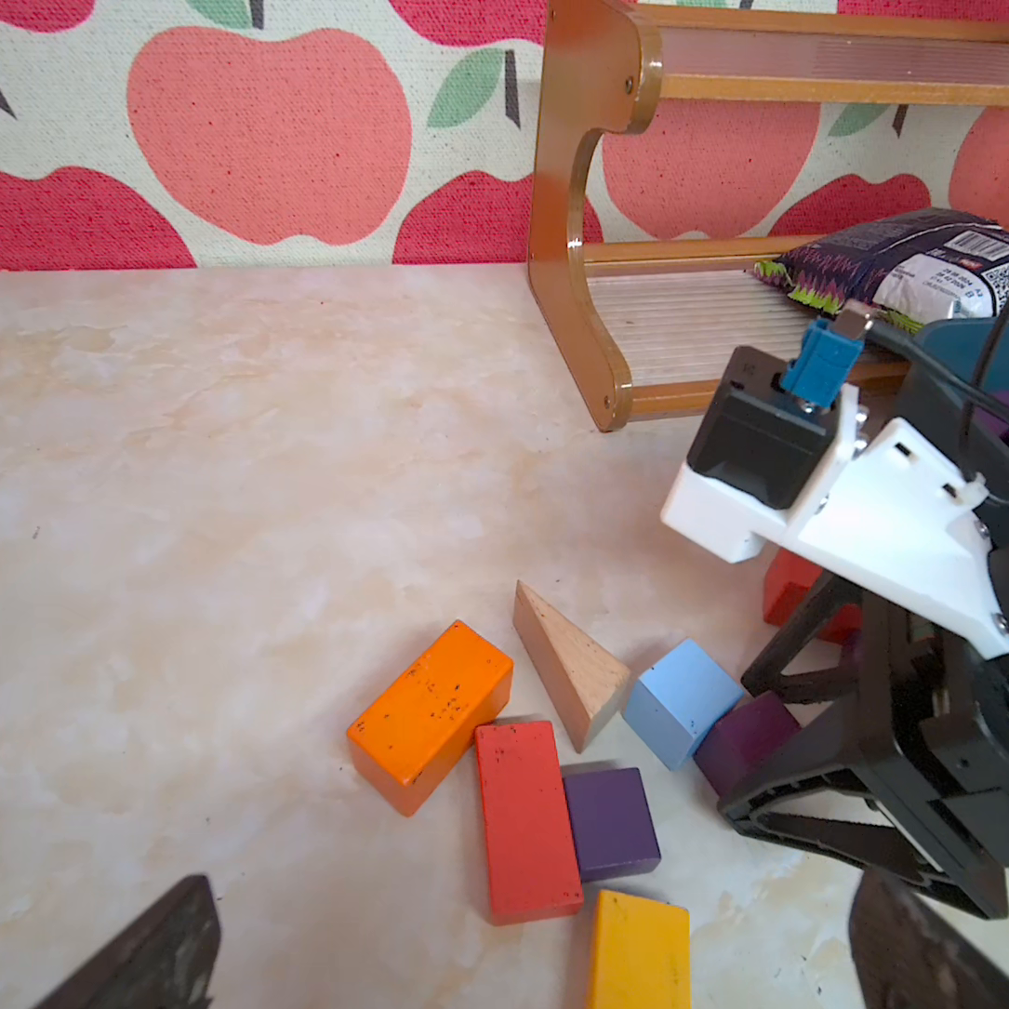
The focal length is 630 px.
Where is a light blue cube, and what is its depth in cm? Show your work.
Position in the image: (683, 691)
Opposite edges: (644, 740), (716, 663)
Span in the image = √((716 - 644)² + (740 - 663)²) = 105 px
True span ≈ 3.9 cm
Depth = focal length × true span / span in the image = 630 × 3.9 / 105 = 23.4 cm
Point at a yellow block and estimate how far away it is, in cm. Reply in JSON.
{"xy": [640, 997], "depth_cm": 18.4}
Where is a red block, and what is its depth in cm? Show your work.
Position in the image: (534, 877)
Opposite edges: (485, 825), (569, 818)
Span in the image = √((569 - 485)² + (825 - 818)²) = 84 px
True span ≈ 2.9 cm
Depth = focal length × true span / span in the image = 630 × 2.9 / 84 = 21.8 cm
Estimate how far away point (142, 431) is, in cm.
34.1
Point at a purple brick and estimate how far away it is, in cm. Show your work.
Position in the image: (608, 803)
Opposite edges: (573, 830), (650, 816)
Span in the image = √((650 - 573)² + (830 - 816)²) = 78 px
True span ≈ 2.7 cm
Depth = focal length × true span / span in the image = 630 × 2.7 / 78 = 21.8 cm
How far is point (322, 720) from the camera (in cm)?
24.7
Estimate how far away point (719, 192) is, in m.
0.545
